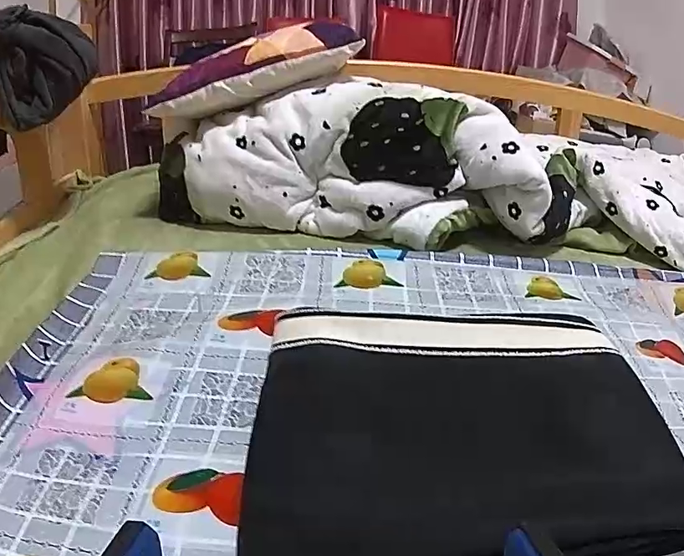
The picture puts the pillow near (258, 63) at a depth of 78 cm.
The picture puts the crumpled white floral quilt near (467, 180) at a depth of 76 cm.
The picture puts the fruit-print sheet near (175, 397) at a depth of 44 cm.
The picture puts the black pants near (459, 456) at a depth of 33 cm.
The picture puts point (609, 256) at a depth of 83 cm.
